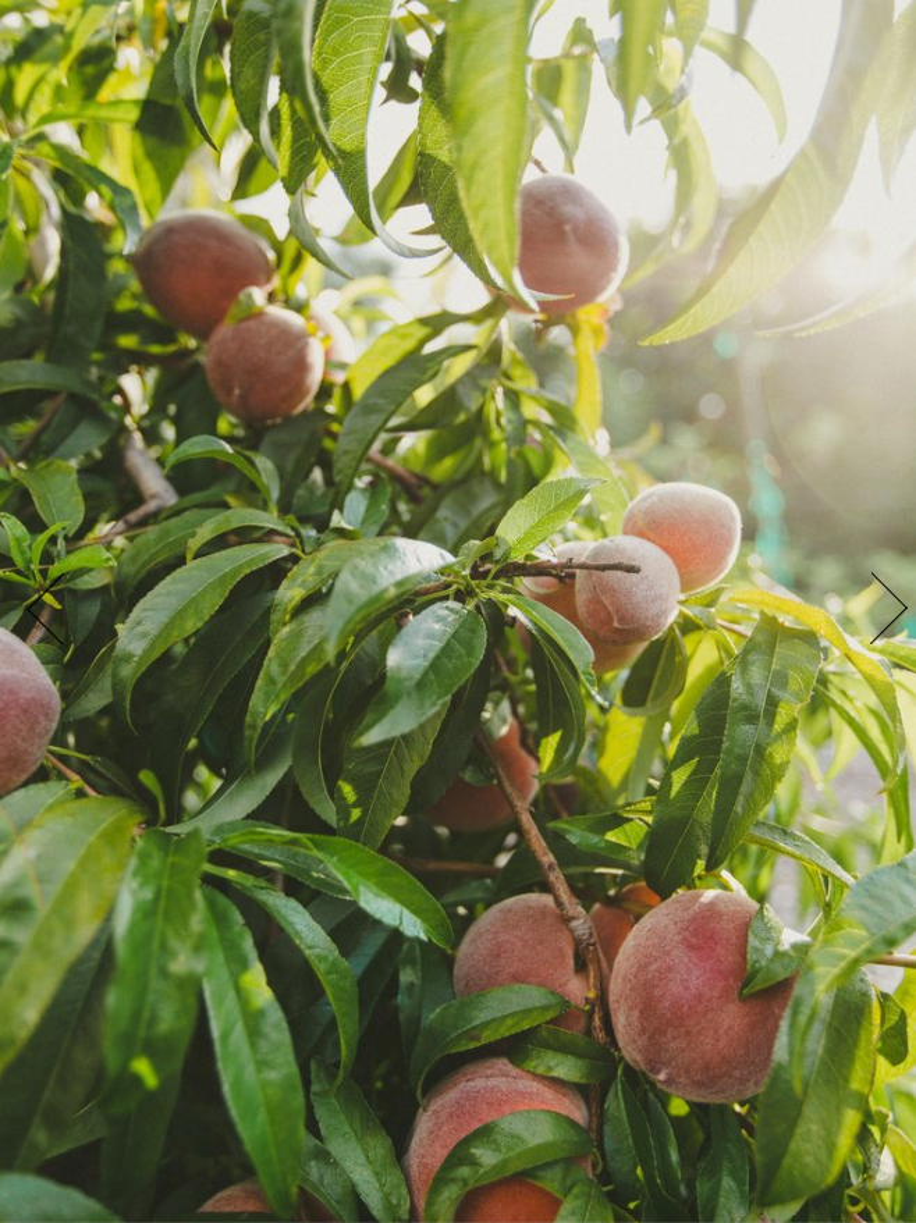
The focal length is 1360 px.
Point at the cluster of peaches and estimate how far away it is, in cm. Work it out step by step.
Pixel: (240, 316)
Edge pixels: (156, 221), (312, 402)
Span in pixels = sqrt((312 - 156)^2 + (402 - 221)^2) = 239 px
True span ≈ 11.5 cm
Distance = focal length * true span / span in pixels = 1360 * 11.5 / 239 = 65.4 cm
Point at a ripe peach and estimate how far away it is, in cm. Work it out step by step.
Pixel: (695, 1001)
Edge pixels: (678, 895), (714, 1101)
Span in pixels = sqrt((714 - 678)^2 + (1101 - 895)^2) = 209 px
True span ≈ 7.1 cm
Distance = focal length * true span / span in pixels = 1360 * 7.1 / 209 = 46.2 cm
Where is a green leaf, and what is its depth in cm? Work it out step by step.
Pixel: (730, 753)
Edge pixels: (660, 892), (796, 630)
Span in pixels = sqrt((796 - 660)^2 + (892 - 630)^2) = 295 px
True span ≈ 10.4 cm
Distance = focal length * true span / span in pixels = 1360 * 10.4 / 295 = 47.9 cm
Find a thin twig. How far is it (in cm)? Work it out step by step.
Pixel: (564, 906)
Edge pixels: (480, 731), (597, 1134)
Span in pixels = sqrt((597 - 480)^2 + (1134 - 731)^2) = 420 px
True span ≈ 15.4 cm
Distance = focal length * true span / span in pixels = 1360 * 15.4 / 420 = 49.9 cm
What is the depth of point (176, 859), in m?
0.38
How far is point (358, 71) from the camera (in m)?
0.43
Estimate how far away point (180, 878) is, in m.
0.37
